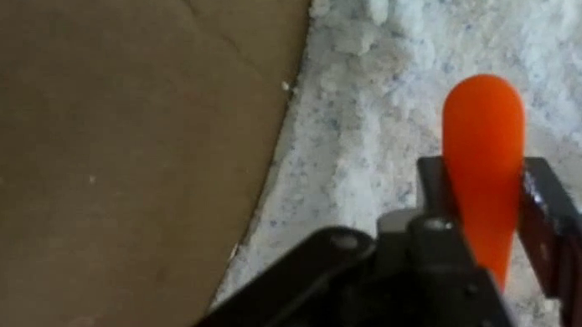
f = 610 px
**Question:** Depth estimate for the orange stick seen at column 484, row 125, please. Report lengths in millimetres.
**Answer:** about 149 mm

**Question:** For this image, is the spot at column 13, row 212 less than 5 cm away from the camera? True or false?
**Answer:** false

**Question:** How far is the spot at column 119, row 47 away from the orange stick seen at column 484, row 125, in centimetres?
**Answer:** about 9 cm

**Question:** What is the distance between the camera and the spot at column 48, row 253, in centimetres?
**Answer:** about 12 cm

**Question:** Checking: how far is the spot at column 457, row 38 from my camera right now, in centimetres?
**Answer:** about 19 cm

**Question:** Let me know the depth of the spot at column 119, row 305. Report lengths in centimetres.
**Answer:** about 15 cm

